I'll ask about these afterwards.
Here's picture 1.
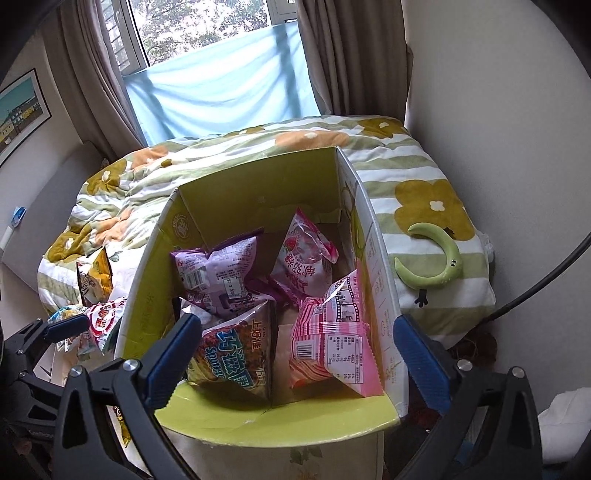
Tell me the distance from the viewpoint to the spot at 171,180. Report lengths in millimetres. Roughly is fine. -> approx. 840 mm
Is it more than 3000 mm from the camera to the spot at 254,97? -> no
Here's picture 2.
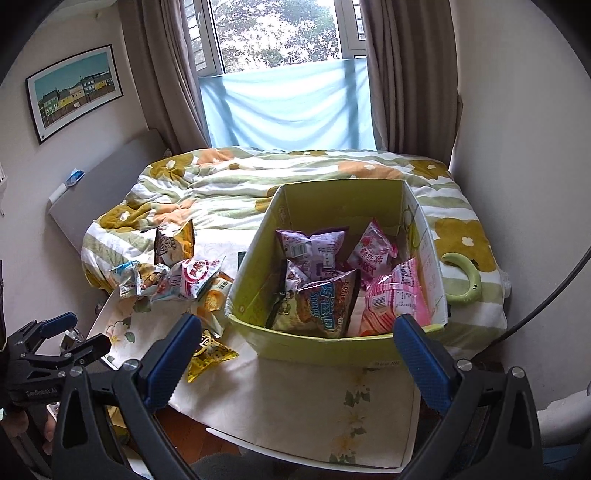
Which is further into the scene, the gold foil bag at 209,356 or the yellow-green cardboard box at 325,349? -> the gold foil bag
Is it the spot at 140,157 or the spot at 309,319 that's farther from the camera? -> the spot at 140,157
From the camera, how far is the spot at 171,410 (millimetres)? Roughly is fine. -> approx. 253 mm
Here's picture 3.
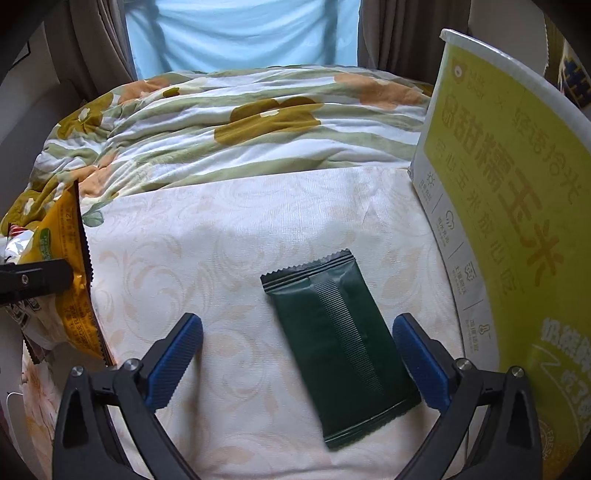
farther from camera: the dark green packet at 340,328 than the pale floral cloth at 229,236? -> no
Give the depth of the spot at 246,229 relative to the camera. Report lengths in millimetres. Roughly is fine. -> approx. 127 mm
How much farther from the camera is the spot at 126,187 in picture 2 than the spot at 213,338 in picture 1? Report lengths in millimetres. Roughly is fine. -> 927 mm
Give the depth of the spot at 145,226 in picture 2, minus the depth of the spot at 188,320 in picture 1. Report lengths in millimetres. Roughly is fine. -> 839 mm
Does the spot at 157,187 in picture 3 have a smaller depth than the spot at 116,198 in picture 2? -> yes
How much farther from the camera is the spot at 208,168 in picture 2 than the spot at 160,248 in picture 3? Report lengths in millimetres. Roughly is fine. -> 1055 mm
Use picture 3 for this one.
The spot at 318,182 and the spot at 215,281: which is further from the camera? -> the spot at 318,182
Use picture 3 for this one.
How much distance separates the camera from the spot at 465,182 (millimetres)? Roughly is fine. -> approx. 84 mm
